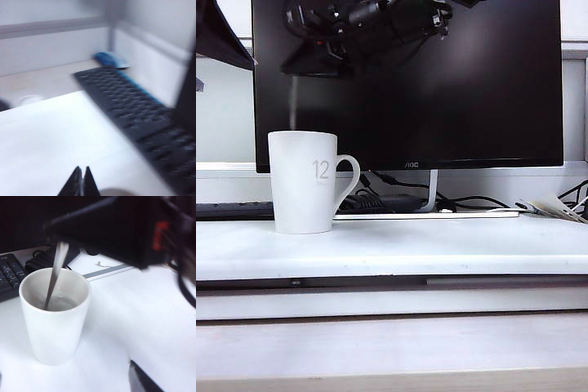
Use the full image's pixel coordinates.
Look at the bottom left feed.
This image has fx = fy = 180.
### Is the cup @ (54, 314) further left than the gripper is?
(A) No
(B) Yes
(B)

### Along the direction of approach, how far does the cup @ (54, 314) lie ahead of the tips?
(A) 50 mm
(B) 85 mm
(B)

